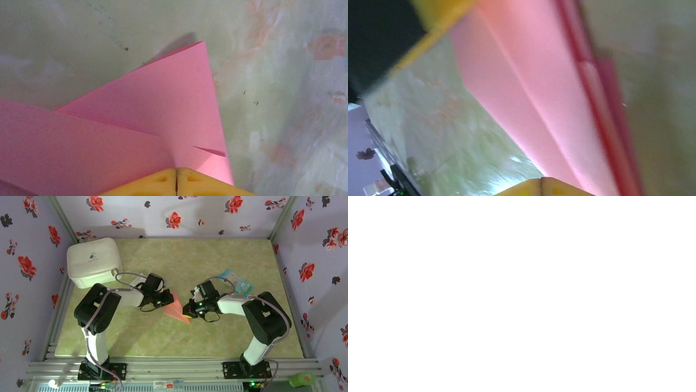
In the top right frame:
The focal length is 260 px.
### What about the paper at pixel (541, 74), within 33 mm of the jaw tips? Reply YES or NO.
NO

